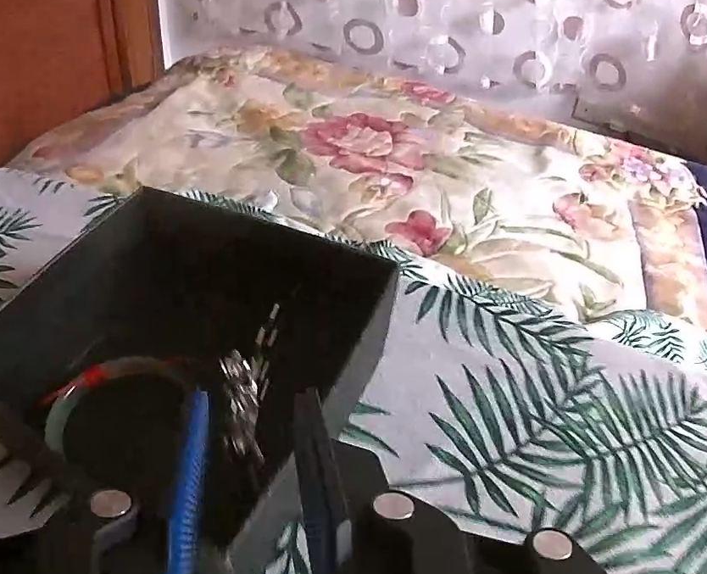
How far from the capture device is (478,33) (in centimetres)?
171.9

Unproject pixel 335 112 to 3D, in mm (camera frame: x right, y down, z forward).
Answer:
(-32, -385, 1114)

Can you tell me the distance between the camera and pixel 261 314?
0.230 metres

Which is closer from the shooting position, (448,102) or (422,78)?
(448,102)

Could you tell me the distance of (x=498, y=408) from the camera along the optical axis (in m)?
0.224

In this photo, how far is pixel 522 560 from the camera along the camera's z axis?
73 mm

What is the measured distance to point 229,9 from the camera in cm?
189.3

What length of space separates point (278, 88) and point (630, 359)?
3.562ft

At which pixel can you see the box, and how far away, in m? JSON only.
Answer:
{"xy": [169, 297], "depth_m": 0.237}

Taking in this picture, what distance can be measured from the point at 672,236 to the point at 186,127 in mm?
978

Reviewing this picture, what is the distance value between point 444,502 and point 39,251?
26.3cm

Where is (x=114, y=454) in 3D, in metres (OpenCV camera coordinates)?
(-0.093, 0.068, 0.184)

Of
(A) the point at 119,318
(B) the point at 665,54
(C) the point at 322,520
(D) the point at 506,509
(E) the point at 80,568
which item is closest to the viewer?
(E) the point at 80,568

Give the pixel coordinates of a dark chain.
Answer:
(246, 409)

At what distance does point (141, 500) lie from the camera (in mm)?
75

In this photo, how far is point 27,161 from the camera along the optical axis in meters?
0.769

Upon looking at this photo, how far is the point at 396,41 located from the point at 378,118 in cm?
91.1

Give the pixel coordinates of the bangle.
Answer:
(102, 392)

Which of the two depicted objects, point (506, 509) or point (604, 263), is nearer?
point (506, 509)

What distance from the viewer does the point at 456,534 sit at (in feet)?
0.256
